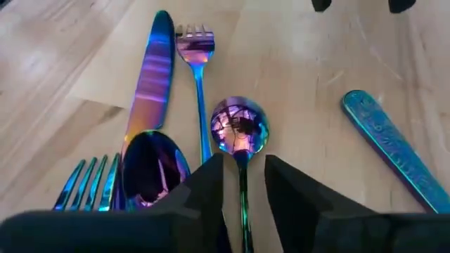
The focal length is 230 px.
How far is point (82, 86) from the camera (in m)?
0.135
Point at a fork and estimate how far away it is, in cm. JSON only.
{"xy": [67, 189], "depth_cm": 9.8}
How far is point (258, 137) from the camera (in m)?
0.108
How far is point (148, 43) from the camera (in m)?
0.147
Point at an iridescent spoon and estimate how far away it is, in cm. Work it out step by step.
Location: (155, 164)
Opposite edges: (123, 187), (176, 145)
Size in pixels = √((176 − 123)² + (187 − 145)²) = 68 px
Actual size ≈ 2.8 cm
Distance from the camera = focal length × actual size / size in pixels = 230 × 2.8 / 68 = 9.5 cm
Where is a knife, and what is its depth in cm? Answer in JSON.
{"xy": [368, 117], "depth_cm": 12.4}
